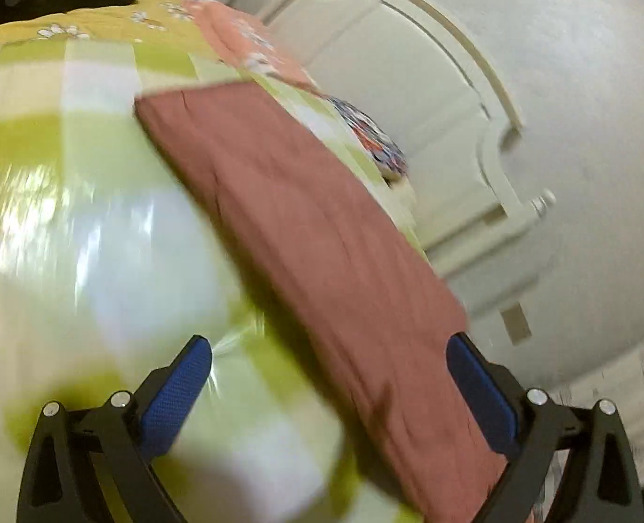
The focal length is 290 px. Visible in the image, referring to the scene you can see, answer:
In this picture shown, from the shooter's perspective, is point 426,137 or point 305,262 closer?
point 305,262

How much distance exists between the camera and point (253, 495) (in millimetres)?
87

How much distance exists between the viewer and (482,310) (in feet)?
3.31

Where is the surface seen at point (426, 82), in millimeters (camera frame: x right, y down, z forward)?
(379, -657, 873)

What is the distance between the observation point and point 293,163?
16.6 centimetres

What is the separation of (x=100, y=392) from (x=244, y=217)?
0.09 meters

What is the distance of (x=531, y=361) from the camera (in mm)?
937

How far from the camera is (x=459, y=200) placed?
932mm

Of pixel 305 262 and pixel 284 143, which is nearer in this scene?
pixel 305 262

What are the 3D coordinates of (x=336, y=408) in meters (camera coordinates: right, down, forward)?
(0.007, 0.078, 0.140)

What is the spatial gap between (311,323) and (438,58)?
1.13 meters

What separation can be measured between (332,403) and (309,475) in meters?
0.04

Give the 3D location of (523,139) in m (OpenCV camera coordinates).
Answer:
(0.722, -0.439, 0.796)

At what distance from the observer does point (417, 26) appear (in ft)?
2.65

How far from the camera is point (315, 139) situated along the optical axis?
20.4 centimetres

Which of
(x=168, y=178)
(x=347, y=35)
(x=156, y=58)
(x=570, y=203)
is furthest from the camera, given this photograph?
(x=347, y=35)

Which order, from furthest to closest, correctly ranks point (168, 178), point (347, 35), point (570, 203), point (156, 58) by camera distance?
point (347, 35), point (570, 203), point (156, 58), point (168, 178)

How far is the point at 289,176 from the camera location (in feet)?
0.51

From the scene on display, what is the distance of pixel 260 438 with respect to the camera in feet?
0.33

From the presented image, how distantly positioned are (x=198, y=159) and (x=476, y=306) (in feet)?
3.73

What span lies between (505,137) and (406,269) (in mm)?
977

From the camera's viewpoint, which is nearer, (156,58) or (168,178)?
(168,178)

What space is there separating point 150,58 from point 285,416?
0.23 m
